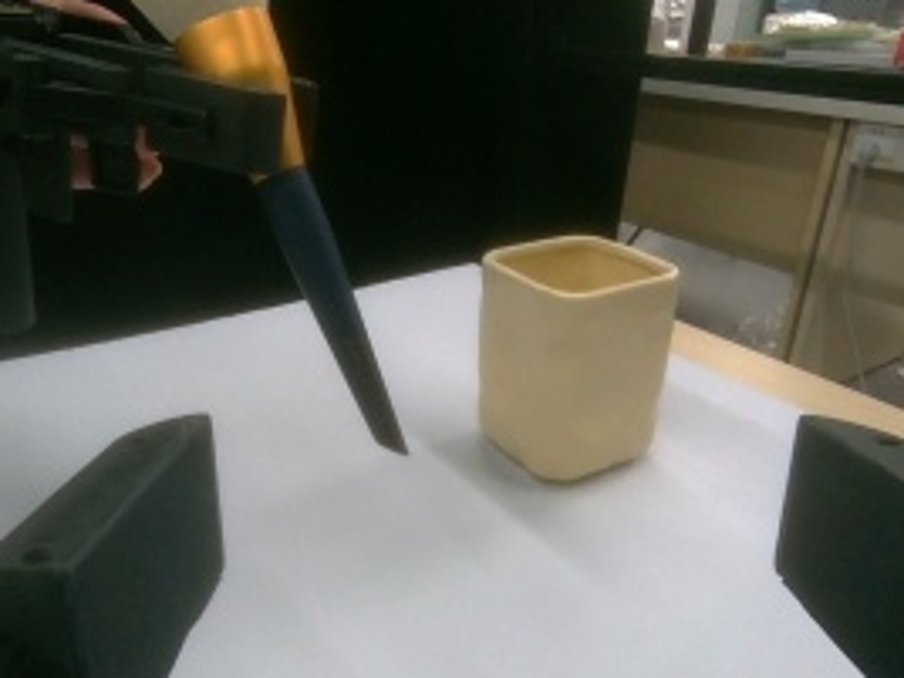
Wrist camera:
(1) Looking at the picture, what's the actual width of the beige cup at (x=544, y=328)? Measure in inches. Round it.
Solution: 4
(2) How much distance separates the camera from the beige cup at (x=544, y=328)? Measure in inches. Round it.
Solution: 14
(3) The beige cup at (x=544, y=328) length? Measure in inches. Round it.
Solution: 5
